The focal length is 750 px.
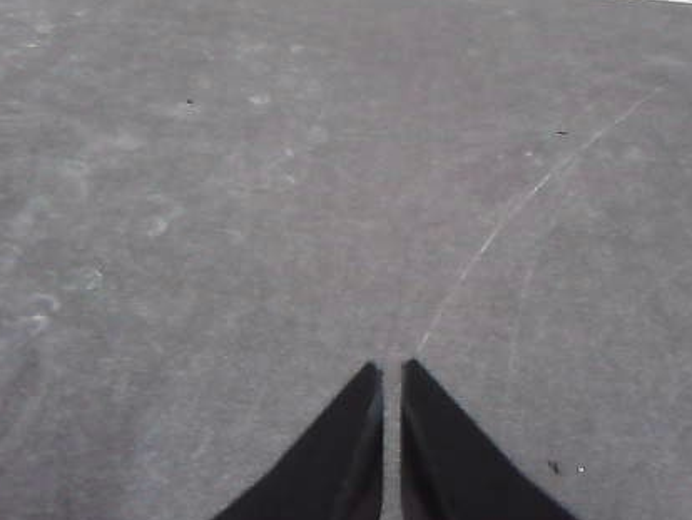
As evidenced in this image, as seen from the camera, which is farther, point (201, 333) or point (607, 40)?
point (607, 40)

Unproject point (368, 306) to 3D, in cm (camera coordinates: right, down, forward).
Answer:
(1.0, 2.0, 31.7)

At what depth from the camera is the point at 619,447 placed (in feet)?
0.883

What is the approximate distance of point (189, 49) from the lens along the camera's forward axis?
506 mm

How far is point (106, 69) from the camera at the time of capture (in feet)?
1.547

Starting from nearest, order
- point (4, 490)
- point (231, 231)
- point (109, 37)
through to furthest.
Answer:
point (4, 490) → point (231, 231) → point (109, 37)

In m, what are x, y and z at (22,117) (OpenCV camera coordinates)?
(-0.174, -0.077, 0.415)

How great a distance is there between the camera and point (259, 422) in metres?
0.266

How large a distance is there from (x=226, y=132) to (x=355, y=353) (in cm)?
18.0

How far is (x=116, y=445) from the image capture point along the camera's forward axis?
255 mm

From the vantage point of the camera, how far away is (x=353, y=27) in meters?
0.566

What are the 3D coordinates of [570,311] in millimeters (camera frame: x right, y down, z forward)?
(98, 23, 325)

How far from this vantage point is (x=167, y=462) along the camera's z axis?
251mm

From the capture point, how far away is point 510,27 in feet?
1.961

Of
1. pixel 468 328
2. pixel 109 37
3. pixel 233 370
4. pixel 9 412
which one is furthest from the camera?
pixel 109 37

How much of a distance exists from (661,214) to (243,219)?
0.218 m

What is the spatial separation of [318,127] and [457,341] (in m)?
0.182

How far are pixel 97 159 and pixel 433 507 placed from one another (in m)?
0.338

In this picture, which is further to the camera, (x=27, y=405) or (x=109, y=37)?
(x=109, y=37)

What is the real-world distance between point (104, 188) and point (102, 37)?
186mm

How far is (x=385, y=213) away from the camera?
0.372 m

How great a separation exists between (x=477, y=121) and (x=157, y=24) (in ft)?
0.797

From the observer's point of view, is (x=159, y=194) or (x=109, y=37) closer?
(x=159, y=194)
